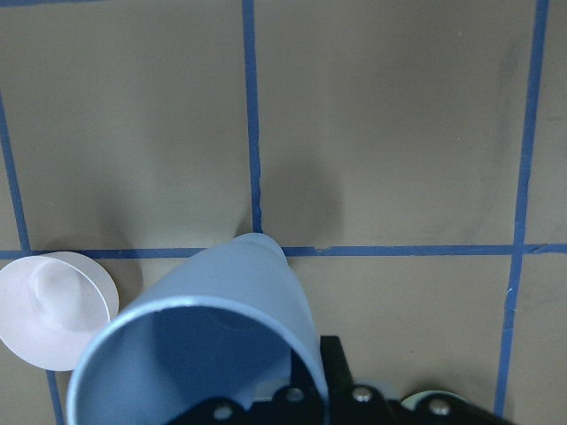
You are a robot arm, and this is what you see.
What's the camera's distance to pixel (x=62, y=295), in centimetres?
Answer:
The camera is 41.9 cm from pixel (x=62, y=295).
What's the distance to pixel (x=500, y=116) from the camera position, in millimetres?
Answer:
It's roughly 353 mm from the lens.
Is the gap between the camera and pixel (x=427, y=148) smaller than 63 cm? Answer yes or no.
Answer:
Yes.
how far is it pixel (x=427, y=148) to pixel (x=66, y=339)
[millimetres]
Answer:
The distance is about 408 mm.
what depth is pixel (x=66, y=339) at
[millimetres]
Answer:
430 mm.
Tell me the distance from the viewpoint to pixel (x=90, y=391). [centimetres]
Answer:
Pixel (x=90, y=391) sits about 14.5 cm away.
